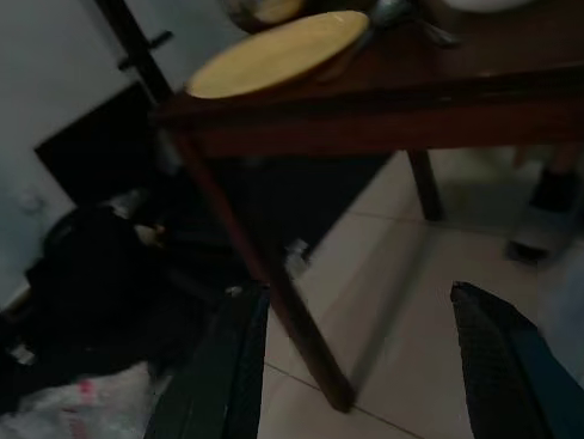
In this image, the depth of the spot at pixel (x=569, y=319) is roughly 87 cm.
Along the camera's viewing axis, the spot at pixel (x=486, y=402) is 9 cm out.
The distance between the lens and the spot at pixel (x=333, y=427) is 90 cm.
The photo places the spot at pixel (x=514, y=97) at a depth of 34 cm.
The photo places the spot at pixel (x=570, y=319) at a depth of 87 cm.
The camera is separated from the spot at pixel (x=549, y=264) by 98 cm.
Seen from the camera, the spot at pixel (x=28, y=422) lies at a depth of 91 cm.
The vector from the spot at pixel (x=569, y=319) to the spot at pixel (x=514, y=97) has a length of 69 cm.
